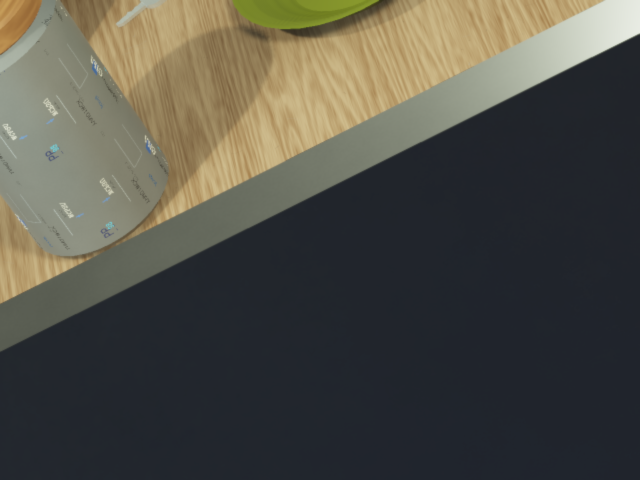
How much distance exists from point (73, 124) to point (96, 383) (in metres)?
0.58

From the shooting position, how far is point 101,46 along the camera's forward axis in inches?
56.84

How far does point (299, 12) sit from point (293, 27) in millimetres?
33

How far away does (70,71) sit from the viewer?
1.24 meters

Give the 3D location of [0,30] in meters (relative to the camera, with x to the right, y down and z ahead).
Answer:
(-0.160, -0.105, 1.209)

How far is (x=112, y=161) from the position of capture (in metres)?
1.27

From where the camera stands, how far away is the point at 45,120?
4.065ft

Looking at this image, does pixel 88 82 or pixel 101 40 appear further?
pixel 101 40

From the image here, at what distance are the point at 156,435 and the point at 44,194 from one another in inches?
23.17

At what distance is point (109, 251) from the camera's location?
0.67m

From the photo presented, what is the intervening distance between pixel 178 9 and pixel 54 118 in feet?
0.70

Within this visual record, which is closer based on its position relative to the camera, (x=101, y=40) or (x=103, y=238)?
(x=103, y=238)

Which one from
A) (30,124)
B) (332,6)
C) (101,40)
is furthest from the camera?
(101,40)

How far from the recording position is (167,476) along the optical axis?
703 millimetres

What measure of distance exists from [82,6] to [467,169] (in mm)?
860

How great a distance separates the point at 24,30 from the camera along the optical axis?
121.8 centimetres

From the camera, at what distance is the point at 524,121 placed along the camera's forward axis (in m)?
0.65

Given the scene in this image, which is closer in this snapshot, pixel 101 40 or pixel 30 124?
pixel 30 124

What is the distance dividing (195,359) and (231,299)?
0.02 meters

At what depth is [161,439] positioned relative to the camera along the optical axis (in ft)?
2.28

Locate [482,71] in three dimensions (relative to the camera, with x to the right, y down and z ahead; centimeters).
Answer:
(4.4, -4.6, 65.5)

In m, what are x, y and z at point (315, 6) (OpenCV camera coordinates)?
(-0.003, -0.132, 1.366)

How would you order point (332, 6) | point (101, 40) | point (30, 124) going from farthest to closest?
point (101, 40) > point (332, 6) > point (30, 124)
